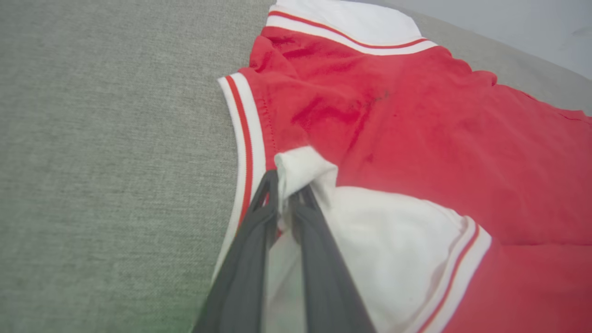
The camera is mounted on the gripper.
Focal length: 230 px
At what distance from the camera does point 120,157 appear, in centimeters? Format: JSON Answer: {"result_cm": 11.6}
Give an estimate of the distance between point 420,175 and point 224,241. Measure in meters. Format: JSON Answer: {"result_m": 0.126}
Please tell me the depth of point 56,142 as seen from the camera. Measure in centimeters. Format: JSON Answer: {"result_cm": 11.2}
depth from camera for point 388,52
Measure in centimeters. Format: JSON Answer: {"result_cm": 19.7}
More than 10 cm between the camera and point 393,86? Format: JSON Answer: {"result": true}
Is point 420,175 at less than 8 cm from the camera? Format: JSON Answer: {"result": false}
